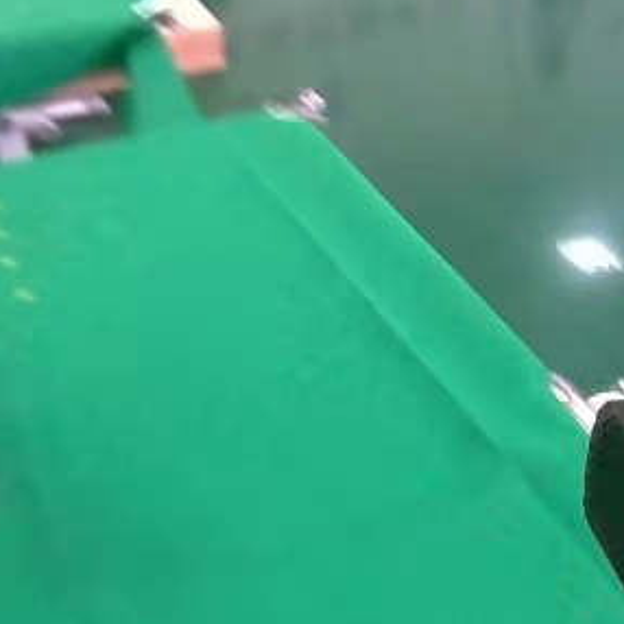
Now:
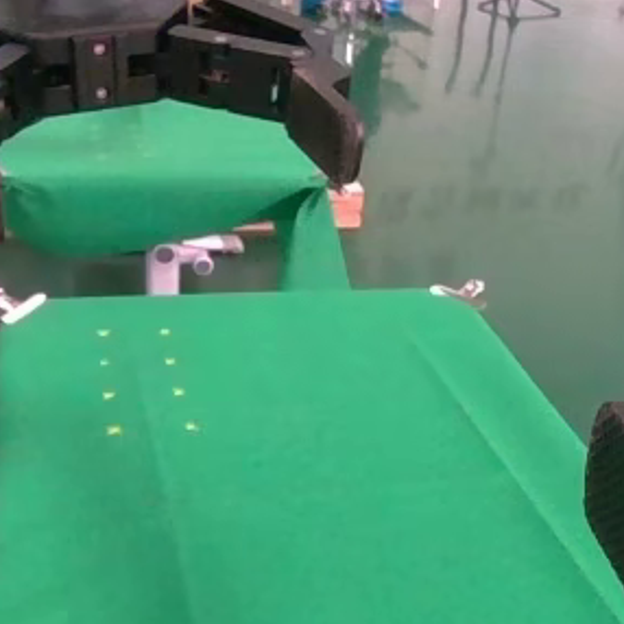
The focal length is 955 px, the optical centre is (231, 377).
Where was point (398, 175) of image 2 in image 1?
[270, 5]
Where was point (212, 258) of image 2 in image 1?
[60, 123]
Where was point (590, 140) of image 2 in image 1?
out of view
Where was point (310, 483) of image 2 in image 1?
[152, 334]
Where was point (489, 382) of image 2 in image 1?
[333, 199]
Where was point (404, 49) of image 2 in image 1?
out of view
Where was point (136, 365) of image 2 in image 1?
out of view
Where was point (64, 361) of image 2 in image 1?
out of view
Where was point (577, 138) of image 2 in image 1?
out of view
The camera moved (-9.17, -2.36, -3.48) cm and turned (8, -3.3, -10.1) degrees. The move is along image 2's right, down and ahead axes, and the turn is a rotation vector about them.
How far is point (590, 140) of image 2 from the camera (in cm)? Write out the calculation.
In image 1: out of view, so can't triangulate
Depth by eye ≈ 295.8 cm
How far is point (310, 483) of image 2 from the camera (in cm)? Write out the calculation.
In image 1: (152, 334)
Lens distortion: small
With the camera's turn undone = (152, 334) rotated by (-8, 3.3, 10.1) degrees = (204, 459)
Disparity in x = 204 − 310 = -106 px
Pixels from centre = 204 − 231 = -27 px
Depth = (focal length × move right − pixels from centre × move ahead) ÷ disparity = (955 × (-9.17) − (-27) × (-3.48)) ÷ (-106) = (-8757.35 − 93.96) ÷ (-106) = -8851.31 ÷ (-106) = 83.5 cm
